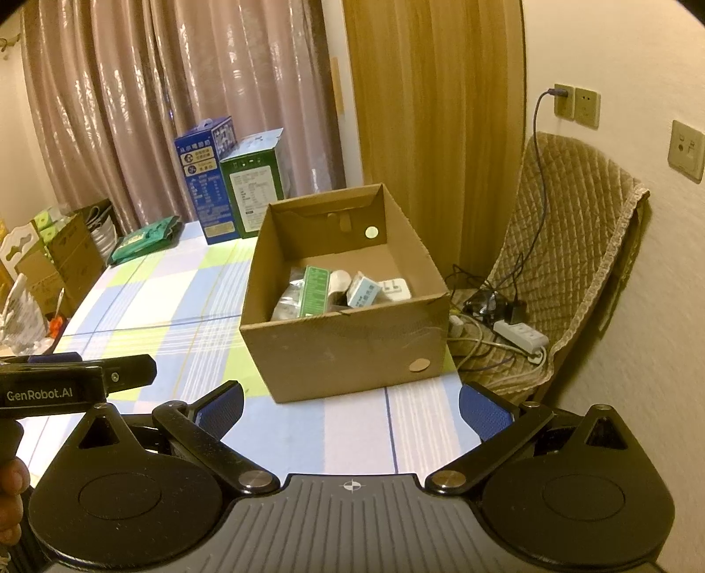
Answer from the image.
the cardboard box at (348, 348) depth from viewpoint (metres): 0.34
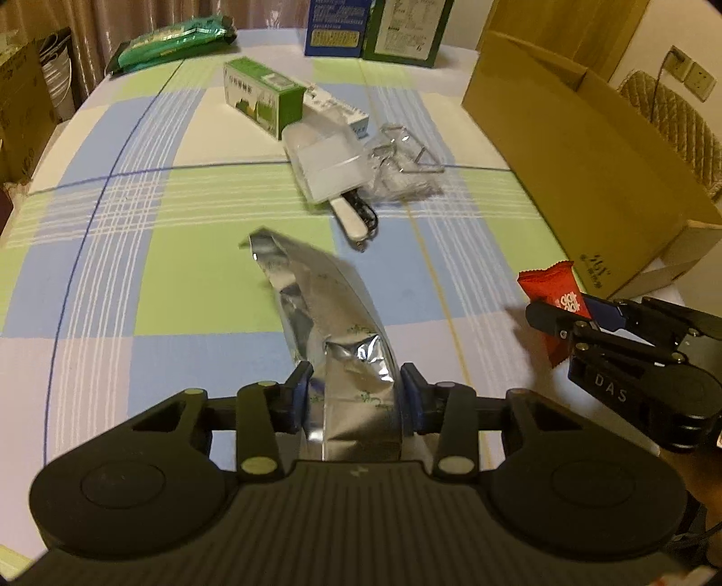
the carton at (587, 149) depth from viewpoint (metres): 0.24
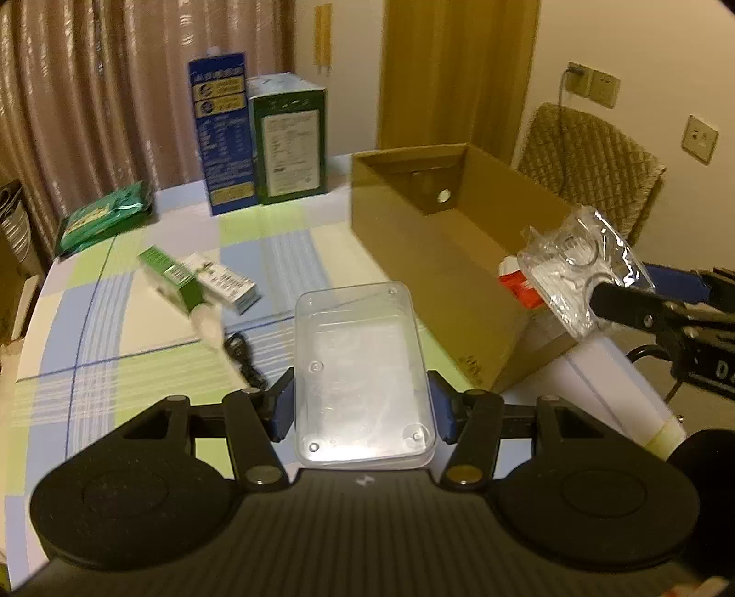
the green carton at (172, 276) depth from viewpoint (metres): 0.36
